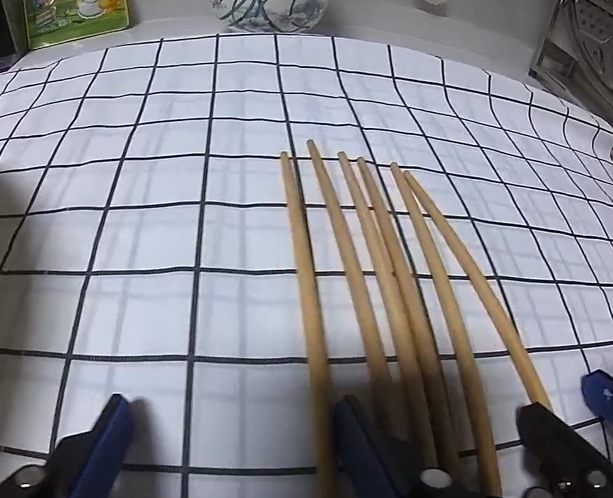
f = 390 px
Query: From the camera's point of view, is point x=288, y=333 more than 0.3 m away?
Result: No
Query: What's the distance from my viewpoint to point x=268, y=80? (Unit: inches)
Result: 10.5 in
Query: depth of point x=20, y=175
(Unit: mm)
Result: 177 mm
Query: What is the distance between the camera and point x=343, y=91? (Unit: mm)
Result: 273 mm
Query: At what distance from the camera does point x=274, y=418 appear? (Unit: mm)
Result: 117 mm
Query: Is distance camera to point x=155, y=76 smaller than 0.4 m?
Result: Yes
